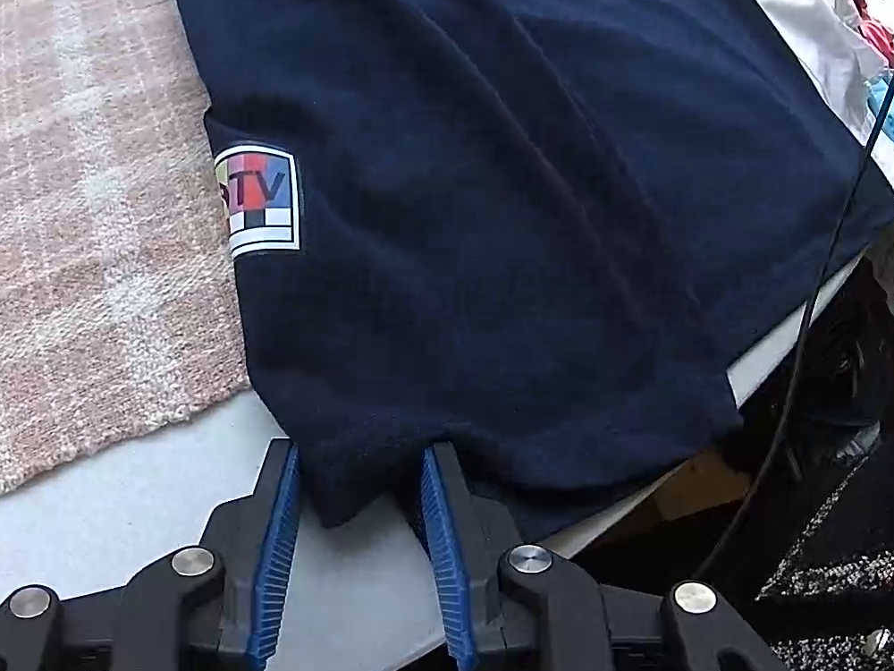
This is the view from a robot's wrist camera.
Suppose the image is cut down the middle and the two halves trade places. Would the colourful square printed logo then sit in the right-hand half?
Answer:
yes
If someone looks at a mirrored copy of this photo, which side, right or left, should they search for the colourful square printed logo?
Answer:
right
